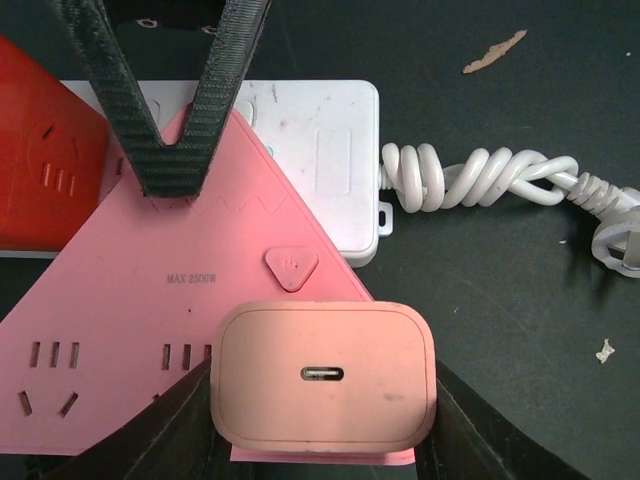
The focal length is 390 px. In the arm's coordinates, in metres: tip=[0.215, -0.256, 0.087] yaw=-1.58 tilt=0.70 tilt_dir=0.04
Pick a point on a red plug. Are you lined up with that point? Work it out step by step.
Red plug: pixel (54, 137)
Where the gripper would land if lowered vertically: (323, 378)
Gap right in the image ~ -0.094 m
Gap up in the image ~ 0.075 m
Image right, in the arm's axes = (cos(yaw), sin(yaw)) = (cos(-1.58), sin(-1.58)) = (-0.009, -1.000)
Image up, in the arm's axes = (-sin(yaw), cos(yaw)) = (1.000, -0.009)
Move = gap right * image right + gap up * image up = -0.094 * (-0.009, -1.000) + 0.075 * (1.000, -0.009) = (0.076, 0.093) m
New position = tip + move = (0.215, -0.256) + (0.076, 0.093) = (0.291, -0.163) m
Distance to move = sqrt(0.076**2 + 0.093**2) = 0.120 m
Lined up (within 0.02 m)? 0.120 >= 0.02, so no
